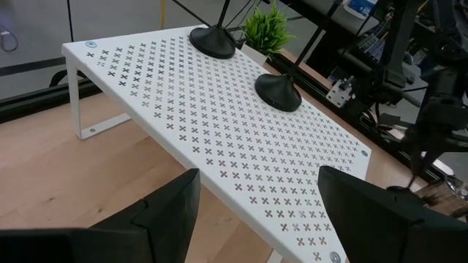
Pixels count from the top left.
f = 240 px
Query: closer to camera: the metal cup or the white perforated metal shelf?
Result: the white perforated metal shelf
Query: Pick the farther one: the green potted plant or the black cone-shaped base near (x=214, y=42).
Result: the green potted plant
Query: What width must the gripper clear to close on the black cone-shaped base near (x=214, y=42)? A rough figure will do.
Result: 6 cm
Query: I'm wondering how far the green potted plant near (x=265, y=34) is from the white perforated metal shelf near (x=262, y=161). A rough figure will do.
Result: 41 cm
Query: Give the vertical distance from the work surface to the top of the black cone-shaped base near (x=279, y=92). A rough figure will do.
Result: 16 cm
